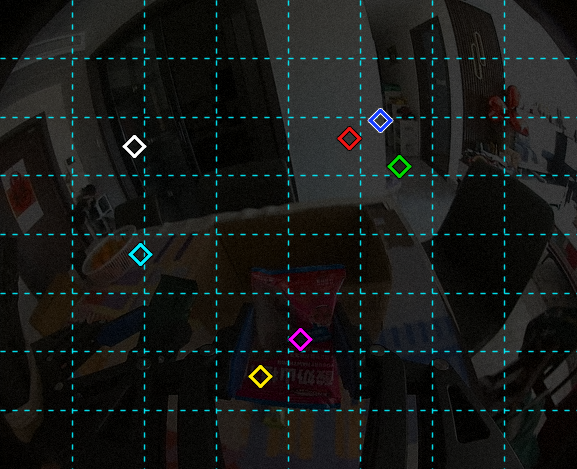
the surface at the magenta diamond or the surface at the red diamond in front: the surface at the magenta diamond
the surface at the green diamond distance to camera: 2.677 meters
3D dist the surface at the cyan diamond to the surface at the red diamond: 1.222 meters
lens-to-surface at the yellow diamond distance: 0.095 meters
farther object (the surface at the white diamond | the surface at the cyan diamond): the surface at the white diamond
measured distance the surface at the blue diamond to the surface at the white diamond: 1.928 meters
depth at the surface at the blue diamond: 1.081 meters
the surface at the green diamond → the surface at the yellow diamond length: 3.216 meters
